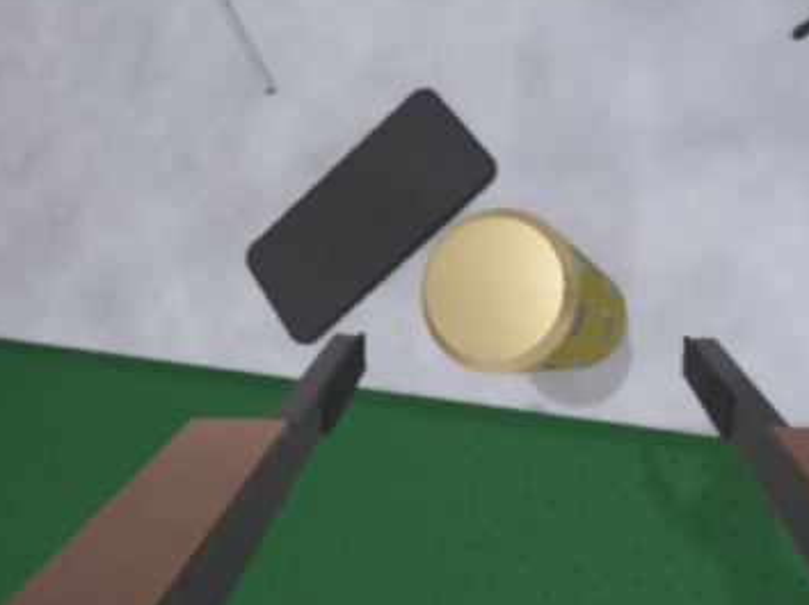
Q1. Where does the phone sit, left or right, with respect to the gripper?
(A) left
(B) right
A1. (A) left

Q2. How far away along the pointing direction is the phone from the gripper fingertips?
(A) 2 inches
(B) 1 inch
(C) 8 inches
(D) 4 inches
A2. (C) 8 inches

